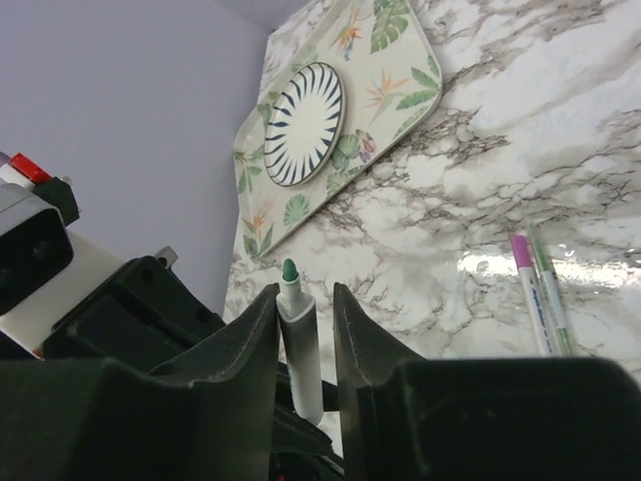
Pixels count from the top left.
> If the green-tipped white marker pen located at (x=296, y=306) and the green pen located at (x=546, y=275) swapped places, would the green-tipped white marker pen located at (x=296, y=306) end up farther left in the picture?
no
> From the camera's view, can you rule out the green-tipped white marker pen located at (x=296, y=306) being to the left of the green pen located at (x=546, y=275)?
no
